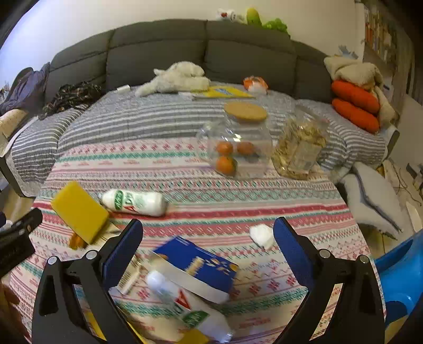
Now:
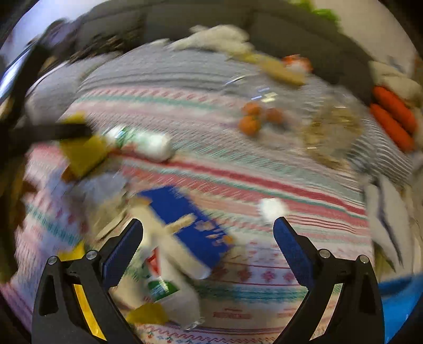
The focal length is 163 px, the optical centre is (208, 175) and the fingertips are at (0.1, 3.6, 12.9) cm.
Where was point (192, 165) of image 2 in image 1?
[186, 213]
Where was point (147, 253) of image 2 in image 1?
[175, 295]
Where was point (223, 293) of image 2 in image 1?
[242, 309]
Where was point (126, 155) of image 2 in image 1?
[126, 214]
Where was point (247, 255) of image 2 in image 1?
[251, 274]
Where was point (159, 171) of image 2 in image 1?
[160, 225]
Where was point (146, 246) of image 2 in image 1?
[172, 290]
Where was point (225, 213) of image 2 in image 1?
[225, 247]
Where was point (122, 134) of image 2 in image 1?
[118, 196]
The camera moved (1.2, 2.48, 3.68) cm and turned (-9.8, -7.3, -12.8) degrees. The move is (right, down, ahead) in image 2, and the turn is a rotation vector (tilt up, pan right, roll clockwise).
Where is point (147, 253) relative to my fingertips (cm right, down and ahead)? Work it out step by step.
Match in image 1: (175, 295)
Lens distortion: too large to triangulate
Depth ≈ 12.4 cm
Right of the camera ≈ -5.3 cm
Down from the camera ≈ 6.8 cm
Offset = (right, down, depth) - fingertips = (-5.3, 6.8, 12.4) - (0.1, 3.6, 12.9) = (-5.4, 3.2, -0.5) cm
Between the fingers? no
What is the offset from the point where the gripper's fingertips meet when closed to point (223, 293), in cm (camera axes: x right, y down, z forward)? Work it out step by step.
Match in image 1: (242, 309)
Lens distortion: too large to triangulate
Depth ≈ 13.3 cm
Right of the camera ≈ 1.5 cm
Down from the camera ≈ 12.0 cm
Offset = (right, down, depth) - fingertips = (1.5, 12.0, 13.3) - (0.1, 3.6, 12.9) = (1.4, 8.4, 0.4) cm
Between the fingers? no
